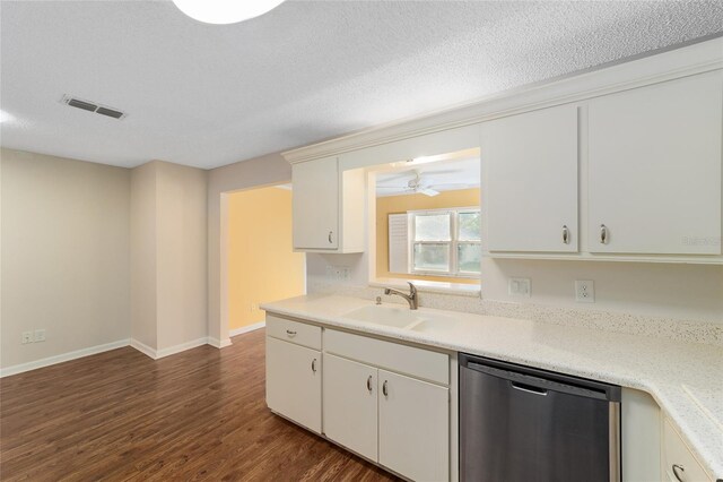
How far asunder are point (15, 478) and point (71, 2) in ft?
8.74

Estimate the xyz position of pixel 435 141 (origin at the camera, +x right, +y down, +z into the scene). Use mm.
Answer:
(494, -660, 2049)

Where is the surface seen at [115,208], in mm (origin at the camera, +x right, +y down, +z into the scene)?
(-3223, -422, 4023)

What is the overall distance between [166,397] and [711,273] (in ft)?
13.0

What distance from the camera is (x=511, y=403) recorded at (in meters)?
1.41

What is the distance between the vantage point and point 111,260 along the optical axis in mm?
3992

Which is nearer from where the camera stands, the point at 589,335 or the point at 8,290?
the point at 589,335

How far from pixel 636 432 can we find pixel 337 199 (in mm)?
2118

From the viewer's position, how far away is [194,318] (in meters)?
4.11

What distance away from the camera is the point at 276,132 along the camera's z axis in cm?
278

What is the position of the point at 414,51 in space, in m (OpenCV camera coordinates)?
(0.27, -0.97, 1.57)

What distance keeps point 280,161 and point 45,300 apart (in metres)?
3.13

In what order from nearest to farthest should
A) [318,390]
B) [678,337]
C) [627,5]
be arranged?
[627,5] → [678,337] → [318,390]

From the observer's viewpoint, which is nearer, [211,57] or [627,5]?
[627,5]

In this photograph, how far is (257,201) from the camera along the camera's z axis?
4.80 m

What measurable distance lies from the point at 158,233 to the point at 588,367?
4.22m

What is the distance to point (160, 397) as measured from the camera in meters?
2.81

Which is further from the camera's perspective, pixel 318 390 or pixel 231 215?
pixel 231 215

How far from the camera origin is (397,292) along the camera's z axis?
2.35 meters

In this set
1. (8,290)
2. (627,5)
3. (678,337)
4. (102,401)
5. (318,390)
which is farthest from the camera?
(8,290)

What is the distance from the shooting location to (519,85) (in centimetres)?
191

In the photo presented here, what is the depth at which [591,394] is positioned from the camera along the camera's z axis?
1.24 metres

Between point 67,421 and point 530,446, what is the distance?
10.9 ft
